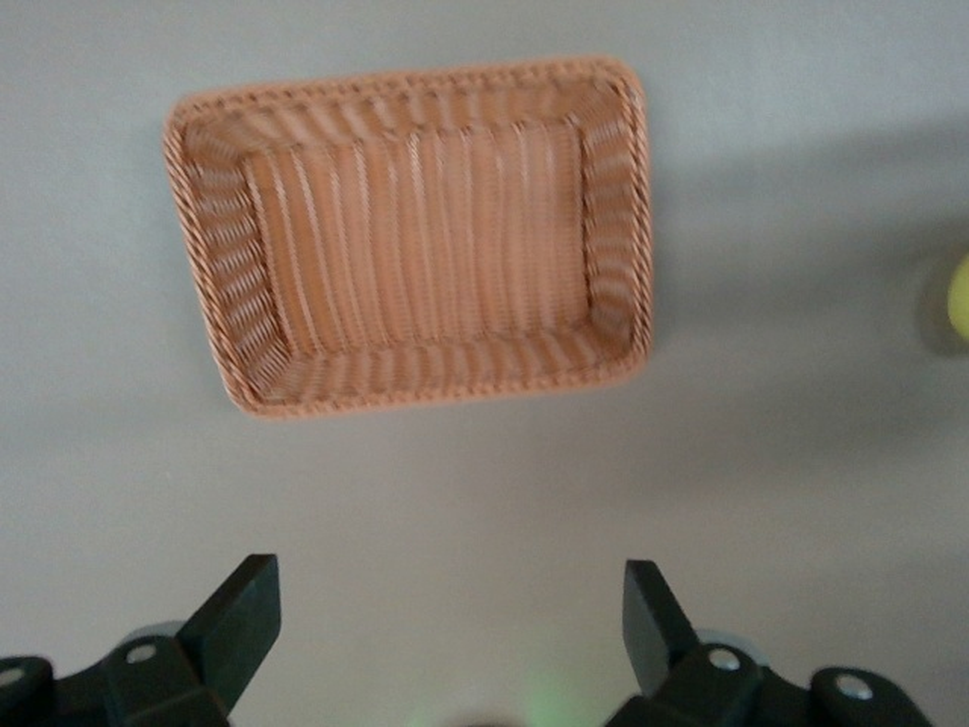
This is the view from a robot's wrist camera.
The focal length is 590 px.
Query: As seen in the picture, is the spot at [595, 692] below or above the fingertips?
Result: below
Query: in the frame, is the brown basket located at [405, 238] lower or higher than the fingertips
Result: higher
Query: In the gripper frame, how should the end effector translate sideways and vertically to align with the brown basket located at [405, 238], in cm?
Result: 6.2 cm left / 14.4 cm up
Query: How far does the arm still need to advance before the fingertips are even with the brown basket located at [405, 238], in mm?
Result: ~348 mm
